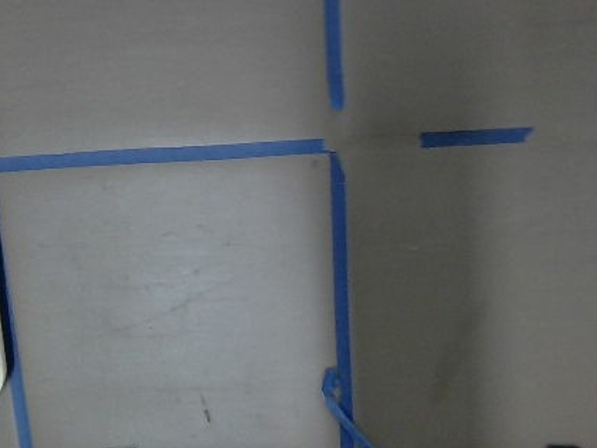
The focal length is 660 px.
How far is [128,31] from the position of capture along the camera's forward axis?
42.4cm

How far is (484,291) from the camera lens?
18.12 inches

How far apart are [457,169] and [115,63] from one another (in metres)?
0.237

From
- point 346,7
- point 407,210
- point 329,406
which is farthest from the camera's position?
point 329,406

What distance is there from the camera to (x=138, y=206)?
17.71 inches

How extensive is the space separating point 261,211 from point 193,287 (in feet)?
0.239

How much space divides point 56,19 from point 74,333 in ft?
0.714

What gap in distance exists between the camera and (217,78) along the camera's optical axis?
430mm

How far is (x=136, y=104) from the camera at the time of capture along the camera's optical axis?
1.425ft

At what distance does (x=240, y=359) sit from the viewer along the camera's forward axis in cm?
47.4

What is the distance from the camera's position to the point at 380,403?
48.1 cm

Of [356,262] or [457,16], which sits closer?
[457,16]

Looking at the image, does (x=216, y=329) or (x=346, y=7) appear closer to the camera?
(x=346, y=7)

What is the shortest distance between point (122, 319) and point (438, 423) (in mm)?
242

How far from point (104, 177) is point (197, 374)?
0.156 metres

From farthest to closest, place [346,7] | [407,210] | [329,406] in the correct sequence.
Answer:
[329,406], [407,210], [346,7]

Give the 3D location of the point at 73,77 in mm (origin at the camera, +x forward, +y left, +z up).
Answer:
(431, 149, 97)

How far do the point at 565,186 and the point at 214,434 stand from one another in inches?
12.04

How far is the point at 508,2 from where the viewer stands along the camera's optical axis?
0.417 metres

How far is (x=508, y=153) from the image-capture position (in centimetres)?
43.8

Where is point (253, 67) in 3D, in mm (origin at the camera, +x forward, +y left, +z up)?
(428, 30, 103)

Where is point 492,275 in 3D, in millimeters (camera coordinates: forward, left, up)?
(458, -135, -36)
